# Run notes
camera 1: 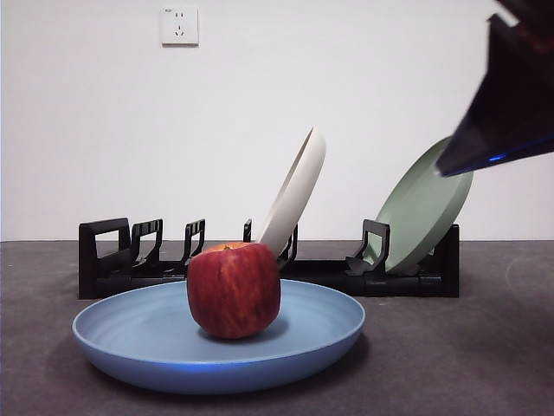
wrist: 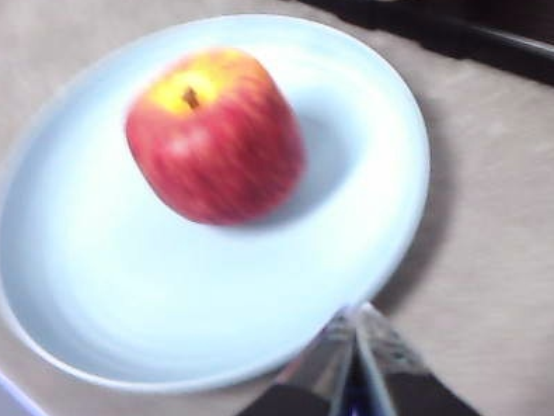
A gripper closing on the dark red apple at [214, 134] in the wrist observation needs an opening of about 6.4 cm.
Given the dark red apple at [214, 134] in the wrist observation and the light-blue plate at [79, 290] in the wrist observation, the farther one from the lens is the light-blue plate.
